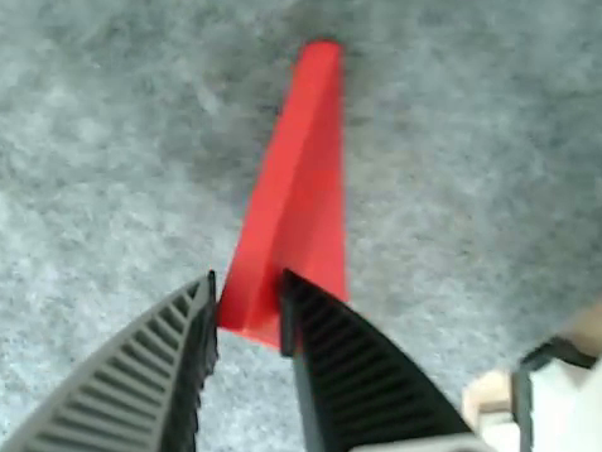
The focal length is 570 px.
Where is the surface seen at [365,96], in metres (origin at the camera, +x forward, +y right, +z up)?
(0.130, 0.015, 0.029)

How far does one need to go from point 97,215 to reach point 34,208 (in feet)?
0.049

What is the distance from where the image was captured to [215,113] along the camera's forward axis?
0.129 m

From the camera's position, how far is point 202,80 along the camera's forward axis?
0.125 m

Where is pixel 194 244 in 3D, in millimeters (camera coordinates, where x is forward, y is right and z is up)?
(144, -27, -5)

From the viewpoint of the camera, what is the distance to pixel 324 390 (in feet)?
0.296

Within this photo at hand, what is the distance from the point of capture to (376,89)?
129mm

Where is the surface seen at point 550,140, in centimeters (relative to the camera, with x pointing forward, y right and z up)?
(14.0, 6.0, 2.1)

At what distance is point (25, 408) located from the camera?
0.164 m

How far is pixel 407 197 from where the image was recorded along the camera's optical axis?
144mm

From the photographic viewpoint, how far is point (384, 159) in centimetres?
13.8

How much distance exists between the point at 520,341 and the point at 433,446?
4.07 inches

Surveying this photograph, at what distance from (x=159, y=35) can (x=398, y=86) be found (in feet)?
0.176

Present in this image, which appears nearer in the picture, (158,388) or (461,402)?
(158,388)

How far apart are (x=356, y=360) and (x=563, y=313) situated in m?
0.095

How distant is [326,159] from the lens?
12.9 cm

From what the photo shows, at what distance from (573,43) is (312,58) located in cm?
5.9

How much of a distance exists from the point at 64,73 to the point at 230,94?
0.118ft

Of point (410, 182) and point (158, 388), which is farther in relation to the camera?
point (410, 182)

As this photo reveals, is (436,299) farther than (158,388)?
Yes

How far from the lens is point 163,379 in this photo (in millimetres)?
89
